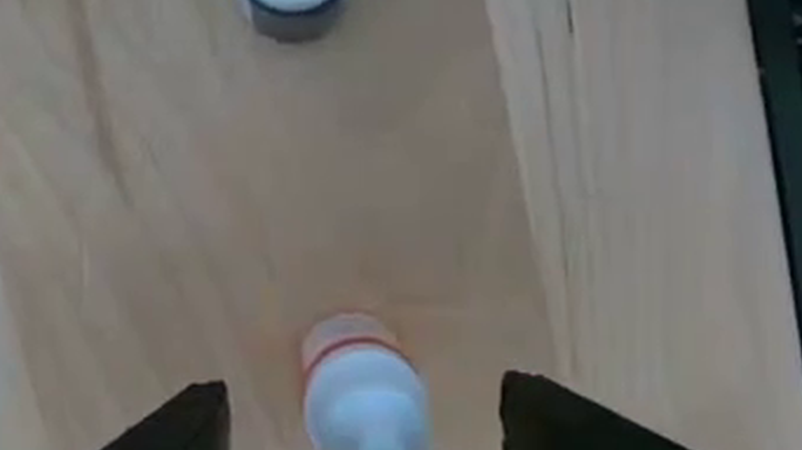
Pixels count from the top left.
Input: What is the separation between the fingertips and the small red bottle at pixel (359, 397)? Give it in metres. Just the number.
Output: 0.01
